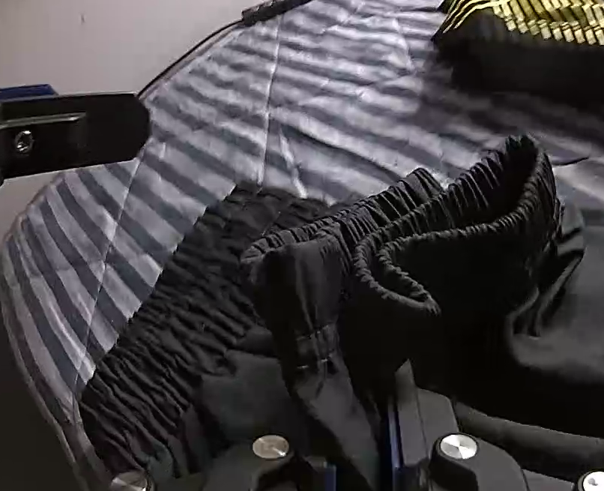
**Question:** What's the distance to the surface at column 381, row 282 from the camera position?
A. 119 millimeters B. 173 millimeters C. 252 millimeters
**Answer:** A

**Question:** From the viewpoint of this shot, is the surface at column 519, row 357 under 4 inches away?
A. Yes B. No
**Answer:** B

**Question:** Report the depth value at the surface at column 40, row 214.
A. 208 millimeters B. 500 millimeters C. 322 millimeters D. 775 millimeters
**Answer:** C

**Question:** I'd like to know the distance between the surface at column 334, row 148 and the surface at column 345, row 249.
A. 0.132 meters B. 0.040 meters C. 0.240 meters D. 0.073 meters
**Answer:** A

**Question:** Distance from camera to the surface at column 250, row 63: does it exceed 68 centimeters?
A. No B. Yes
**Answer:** A

